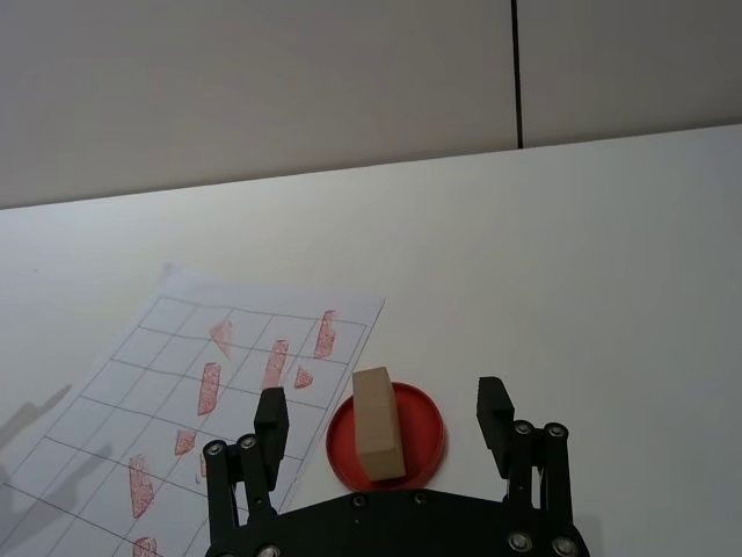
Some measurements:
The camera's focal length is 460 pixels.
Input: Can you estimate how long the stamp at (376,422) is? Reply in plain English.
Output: The maximum extent of the stamp at (376,422) is roughly 53 mm.
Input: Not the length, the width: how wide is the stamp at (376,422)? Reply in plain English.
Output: To fit around the stamp at (376,422), the fingers should spread 20 mm.
